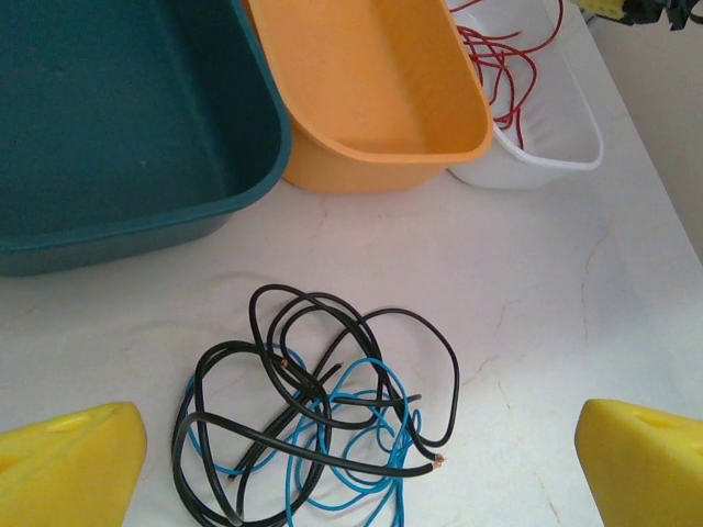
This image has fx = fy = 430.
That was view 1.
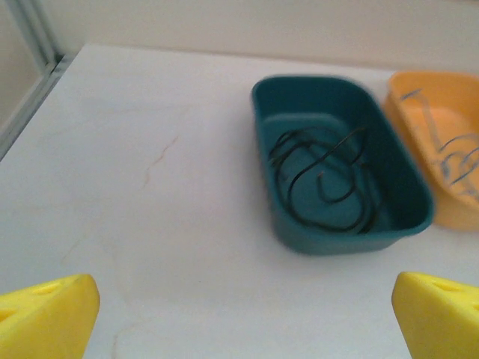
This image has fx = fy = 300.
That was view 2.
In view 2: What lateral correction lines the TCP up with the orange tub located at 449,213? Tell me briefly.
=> My estimate is 224 mm to the right.
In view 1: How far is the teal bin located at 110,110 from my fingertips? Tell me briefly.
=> It measures 229 mm.
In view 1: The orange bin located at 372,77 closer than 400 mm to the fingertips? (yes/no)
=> yes
